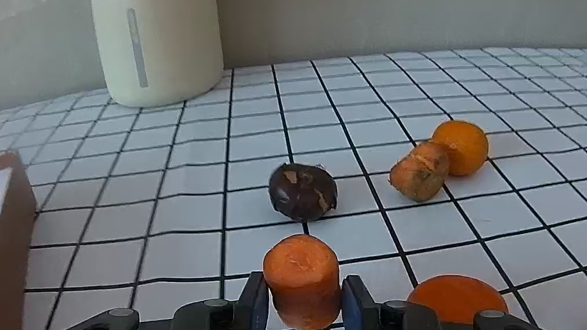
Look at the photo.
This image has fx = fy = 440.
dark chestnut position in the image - <302, 191>
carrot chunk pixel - <302, 288>
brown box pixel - <2, 239>
